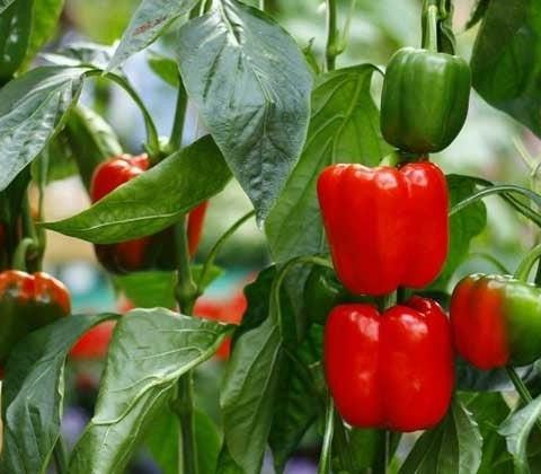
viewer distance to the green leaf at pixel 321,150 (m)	1.41
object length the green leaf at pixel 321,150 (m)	0.15
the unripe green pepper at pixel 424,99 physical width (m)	0.07
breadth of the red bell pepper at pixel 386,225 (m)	0.09
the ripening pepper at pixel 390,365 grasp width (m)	0.10
